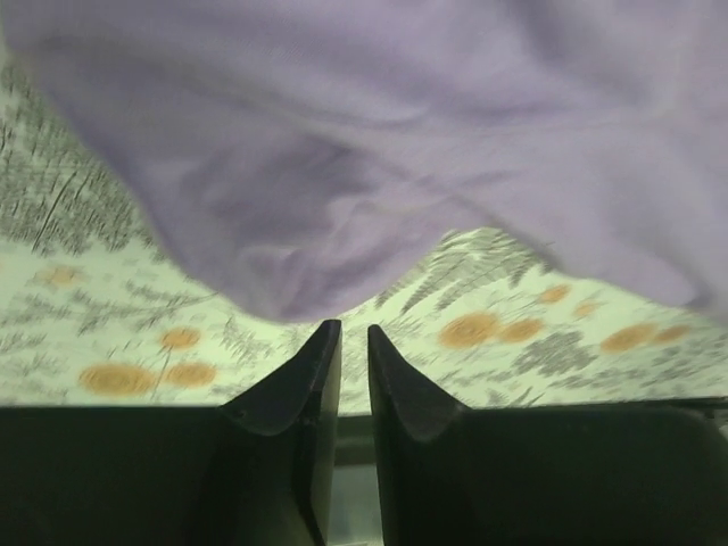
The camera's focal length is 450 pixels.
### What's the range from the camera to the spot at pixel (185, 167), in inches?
6.4 in

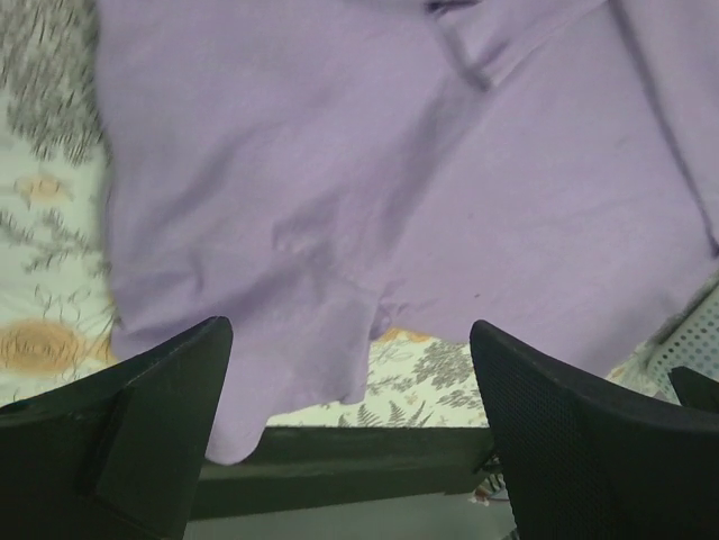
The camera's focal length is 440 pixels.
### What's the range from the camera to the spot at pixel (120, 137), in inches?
7.3 in

